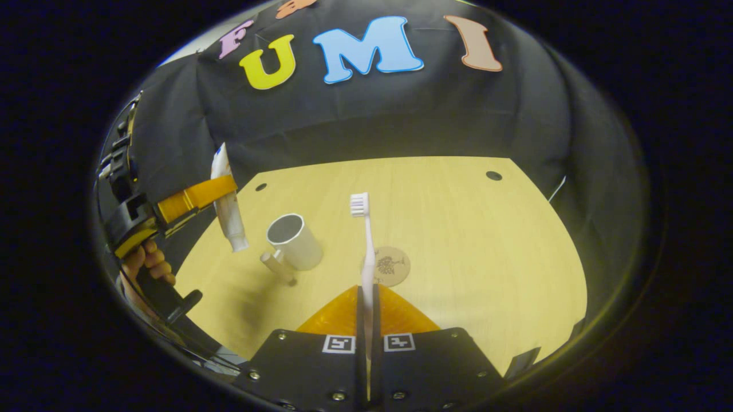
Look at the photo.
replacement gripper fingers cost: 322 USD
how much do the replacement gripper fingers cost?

322 USD

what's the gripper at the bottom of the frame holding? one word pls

Toothbrush

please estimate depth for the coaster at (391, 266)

Around 32.3 cm

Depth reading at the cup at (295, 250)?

Around 29.7 cm

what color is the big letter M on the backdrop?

Light blue

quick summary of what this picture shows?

A fisheye wrist view of a light wooden table with a mug and a round coaster, one gripper in front and another at the left each holding an item, and colorful letters on a black cloth behind.

